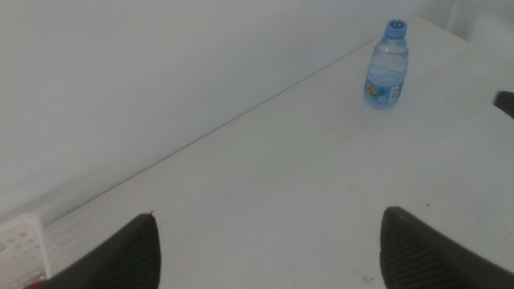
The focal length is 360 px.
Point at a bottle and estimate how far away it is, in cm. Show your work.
Position in the image: (389, 56)
Edge pixels: (377, 106), (400, 20)
Size in pixels = √((400 − 377)² + (106 − 20)²) = 89 px
Real size ≈ 15.1 cm
Depth = focal length × real size / size in pixels = 360 × 15.1 / 89 = 61.1 cm
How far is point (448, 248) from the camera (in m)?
0.09
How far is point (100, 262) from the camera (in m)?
0.09
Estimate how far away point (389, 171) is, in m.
0.60
